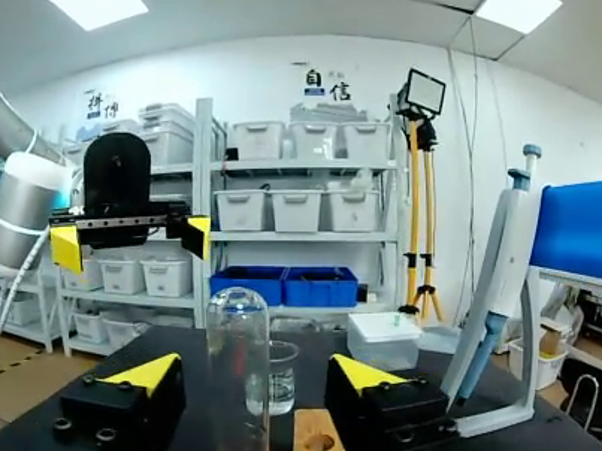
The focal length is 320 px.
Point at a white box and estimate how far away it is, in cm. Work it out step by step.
Pixel: (296, 206)
Opposite edges: (274, 211), (318, 211)
Size in pixels = 318 - 274 = 44 px
Real size ≈ 24.5 cm
Distance from the camera = focal length × real size / size in pixels = 320 × 24.5 / 44 = 178.2 cm
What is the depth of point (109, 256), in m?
2.469
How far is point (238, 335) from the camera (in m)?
0.090
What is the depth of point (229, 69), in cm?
232.2
